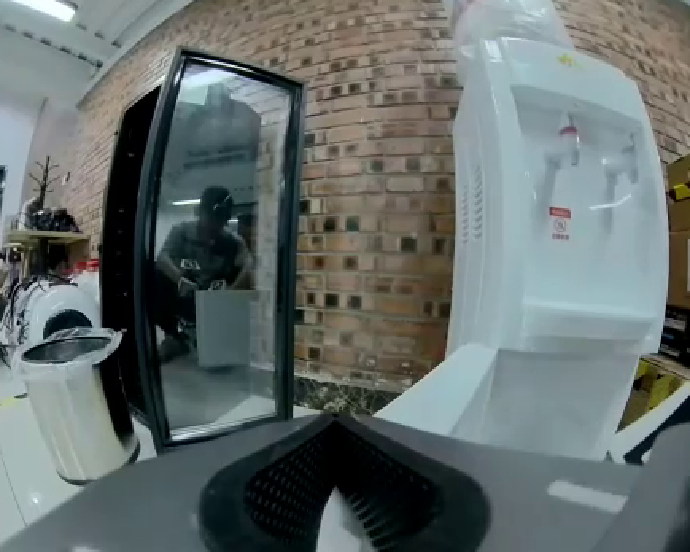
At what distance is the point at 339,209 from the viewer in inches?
29.16

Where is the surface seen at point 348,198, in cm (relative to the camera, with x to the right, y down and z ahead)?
(1.3, -24.3, 73.2)

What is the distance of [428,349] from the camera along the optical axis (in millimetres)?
675

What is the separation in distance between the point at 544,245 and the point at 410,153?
52.9 centimetres

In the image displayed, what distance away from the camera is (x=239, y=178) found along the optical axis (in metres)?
0.547

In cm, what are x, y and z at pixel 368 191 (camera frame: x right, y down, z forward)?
(7.1, -25.7, 71.6)

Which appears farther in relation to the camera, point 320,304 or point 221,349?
point 320,304

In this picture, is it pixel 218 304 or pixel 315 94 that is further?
pixel 315 94

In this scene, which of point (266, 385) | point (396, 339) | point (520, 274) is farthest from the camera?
point (396, 339)

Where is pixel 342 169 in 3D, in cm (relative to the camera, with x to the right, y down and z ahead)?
(-0.5, -34.0, 73.5)

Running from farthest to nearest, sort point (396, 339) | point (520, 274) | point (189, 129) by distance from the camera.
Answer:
point (396, 339) > point (189, 129) > point (520, 274)

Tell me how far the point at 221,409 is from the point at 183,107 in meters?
0.771

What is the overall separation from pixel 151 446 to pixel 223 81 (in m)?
0.995

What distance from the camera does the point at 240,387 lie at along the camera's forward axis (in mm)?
564

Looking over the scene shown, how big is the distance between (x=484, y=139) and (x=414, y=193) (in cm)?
37.7

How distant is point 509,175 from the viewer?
0.252 metres

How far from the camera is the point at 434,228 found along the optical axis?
0.667m

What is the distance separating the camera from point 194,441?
45.2 cm

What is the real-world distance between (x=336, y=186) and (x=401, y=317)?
451 millimetres

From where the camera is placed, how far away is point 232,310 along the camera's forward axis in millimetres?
551

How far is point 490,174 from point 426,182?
403 millimetres

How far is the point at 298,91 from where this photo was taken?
1.986 ft

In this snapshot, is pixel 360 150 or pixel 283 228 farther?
pixel 360 150
